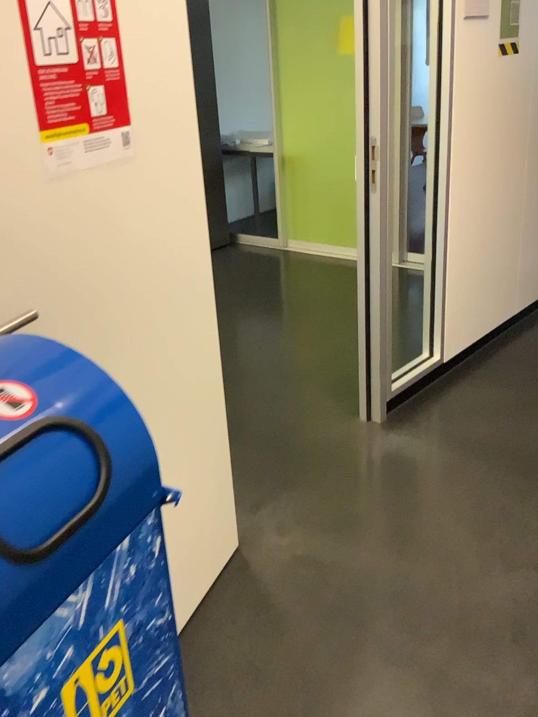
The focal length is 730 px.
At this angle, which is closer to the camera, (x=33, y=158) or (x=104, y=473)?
(x=104, y=473)

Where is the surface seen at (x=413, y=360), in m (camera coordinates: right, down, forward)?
(0.64, 0.01, 3.27)

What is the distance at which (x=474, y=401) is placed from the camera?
3101mm

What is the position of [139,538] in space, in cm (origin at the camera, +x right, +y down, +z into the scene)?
(-18, 25, 102)

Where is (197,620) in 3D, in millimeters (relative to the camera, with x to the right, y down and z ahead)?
(-194, 710, 1996)

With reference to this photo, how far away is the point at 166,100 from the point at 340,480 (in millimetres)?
1486

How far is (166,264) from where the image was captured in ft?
5.67

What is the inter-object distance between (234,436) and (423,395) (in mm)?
859

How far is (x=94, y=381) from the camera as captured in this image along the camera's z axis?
992 millimetres

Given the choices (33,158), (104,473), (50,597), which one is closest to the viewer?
(50,597)

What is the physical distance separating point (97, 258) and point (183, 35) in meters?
0.57

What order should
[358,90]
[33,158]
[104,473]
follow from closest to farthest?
[104,473] < [33,158] < [358,90]

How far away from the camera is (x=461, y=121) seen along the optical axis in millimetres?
2998

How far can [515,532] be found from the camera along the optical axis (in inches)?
90.0

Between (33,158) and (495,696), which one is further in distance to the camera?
(495,696)

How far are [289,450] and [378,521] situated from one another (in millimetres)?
558

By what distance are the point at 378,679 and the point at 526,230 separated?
261 cm

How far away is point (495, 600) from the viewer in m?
2.01

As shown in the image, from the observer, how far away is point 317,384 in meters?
3.36

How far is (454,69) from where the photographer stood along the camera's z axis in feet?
9.42

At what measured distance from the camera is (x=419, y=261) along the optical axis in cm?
314

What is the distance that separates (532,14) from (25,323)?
3.05m

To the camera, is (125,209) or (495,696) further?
(495,696)
